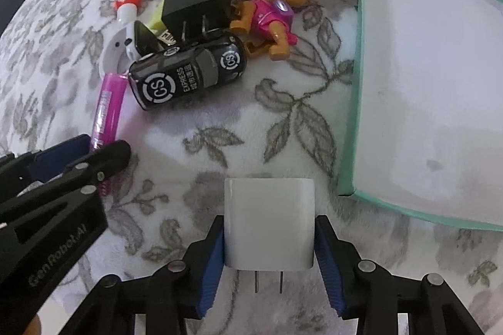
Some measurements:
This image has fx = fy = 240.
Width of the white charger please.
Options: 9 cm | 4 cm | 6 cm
4 cm
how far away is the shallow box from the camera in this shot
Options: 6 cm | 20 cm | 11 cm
11 cm
